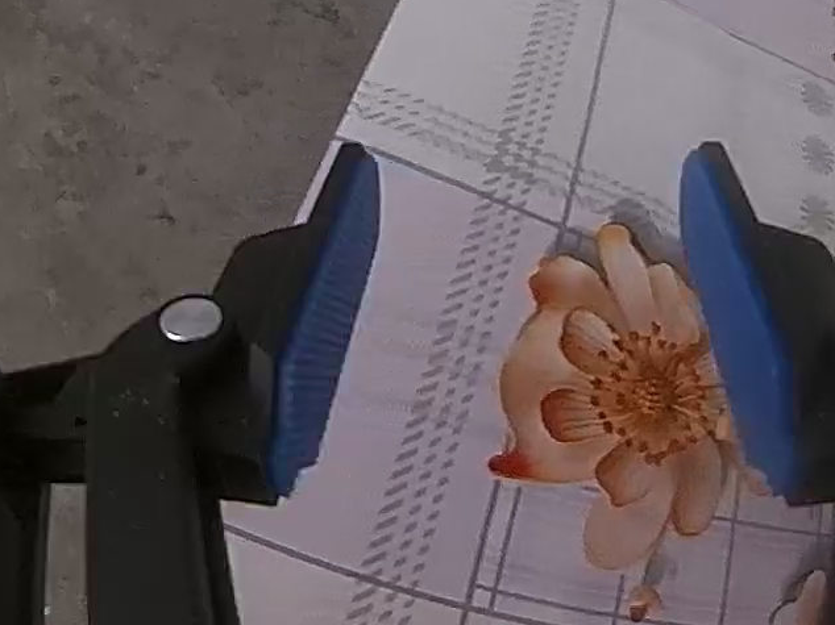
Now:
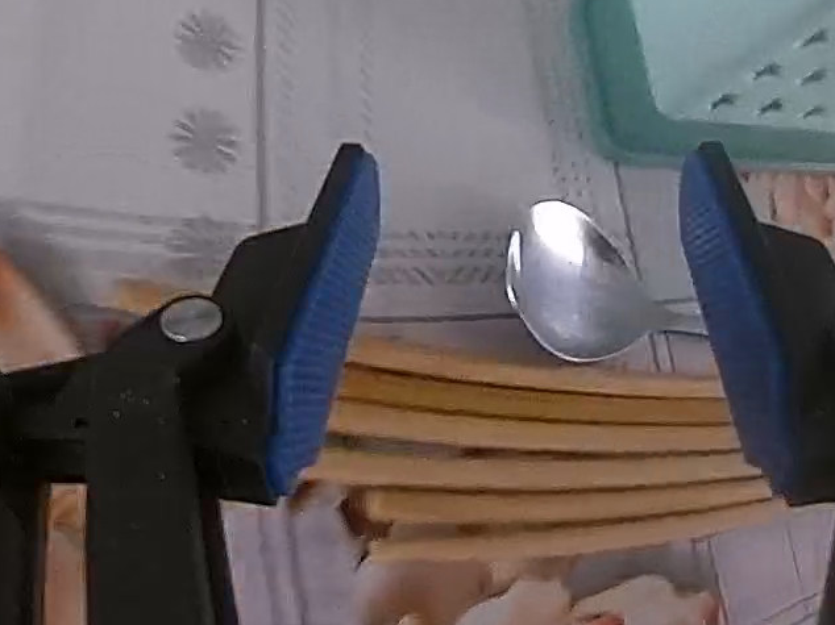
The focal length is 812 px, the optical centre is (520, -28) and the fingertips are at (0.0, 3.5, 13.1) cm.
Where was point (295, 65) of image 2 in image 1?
out of view
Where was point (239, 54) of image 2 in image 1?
[834, 168]
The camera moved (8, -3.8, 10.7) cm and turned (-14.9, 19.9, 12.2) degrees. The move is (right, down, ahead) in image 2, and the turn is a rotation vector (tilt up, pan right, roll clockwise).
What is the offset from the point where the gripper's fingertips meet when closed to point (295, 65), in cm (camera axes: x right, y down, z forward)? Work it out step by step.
In image 1: out of view, so can't triangulate
Depth ≈ 18.4 cm
Right of the camera ≈ -5.3 cm
Down from the camera ≈ 2.2 cm
From the fingertips = (right, down, depth) - fingertips = (-5.3, 2.2, 18.4) - (0.0, 3.5, 13.1) = (-5.3, -1.3, 5.3) cm
If I closed now, would that point be between the fingertips? no
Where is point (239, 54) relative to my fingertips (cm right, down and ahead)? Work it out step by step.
In image 1: (834, 168)
Lens distortion: too large to triangulate
Depth ≈ 17.8 cm
Right of the camera ≈ -6.5 cm
Down from the camera ≈ 1.9 cm
From the fingertips = (right, down, depth) - fingertips = (-6.5, 1.9, 17.8) - (0.0, 3.5, 13.1) = (-6.5, -1.6, 4.7) cm
If I closed now, would that point be between the fingertips? no
